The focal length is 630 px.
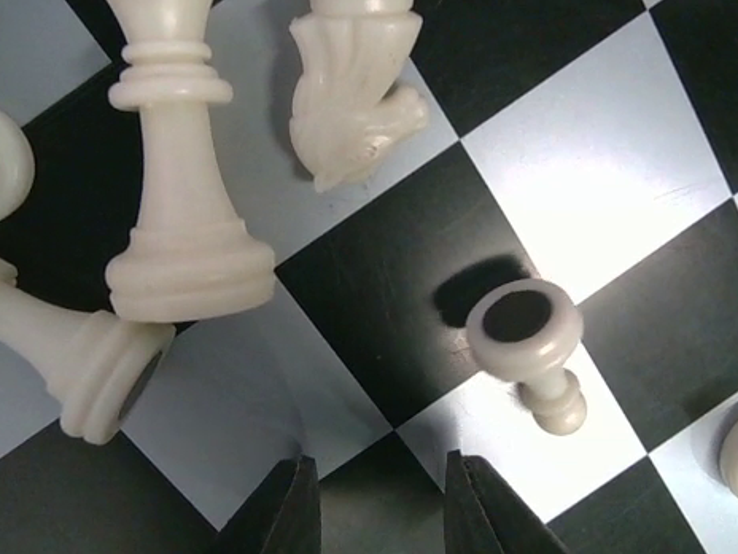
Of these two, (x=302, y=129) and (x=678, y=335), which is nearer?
(x=302, y=129)

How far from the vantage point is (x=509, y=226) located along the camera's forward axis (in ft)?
0.30

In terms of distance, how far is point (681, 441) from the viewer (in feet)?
0.34

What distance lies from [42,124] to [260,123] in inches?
1.06

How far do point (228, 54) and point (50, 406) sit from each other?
5.5cm

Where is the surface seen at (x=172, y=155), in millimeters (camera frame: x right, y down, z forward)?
(-22, -14, 70)

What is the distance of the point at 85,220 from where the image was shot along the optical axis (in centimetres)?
8.2

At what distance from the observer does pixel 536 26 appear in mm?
83

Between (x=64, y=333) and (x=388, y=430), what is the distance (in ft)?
0.16

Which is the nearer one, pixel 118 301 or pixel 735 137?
pixel 118 301

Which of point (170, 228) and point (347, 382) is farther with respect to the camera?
point (347, 382)

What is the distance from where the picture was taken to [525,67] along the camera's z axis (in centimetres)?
8.4

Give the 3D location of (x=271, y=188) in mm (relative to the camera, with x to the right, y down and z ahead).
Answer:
(-13, -12, 84)

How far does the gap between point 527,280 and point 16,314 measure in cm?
6.8

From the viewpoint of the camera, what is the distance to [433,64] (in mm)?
82

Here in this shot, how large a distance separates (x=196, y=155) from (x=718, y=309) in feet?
0.27

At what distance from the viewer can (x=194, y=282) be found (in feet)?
0.22

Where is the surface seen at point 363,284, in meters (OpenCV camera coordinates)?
(-0.001, 0.001, 0.090)

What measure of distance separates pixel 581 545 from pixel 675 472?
0.02 m

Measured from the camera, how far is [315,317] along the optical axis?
9.0cm

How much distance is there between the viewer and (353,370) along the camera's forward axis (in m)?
0.09
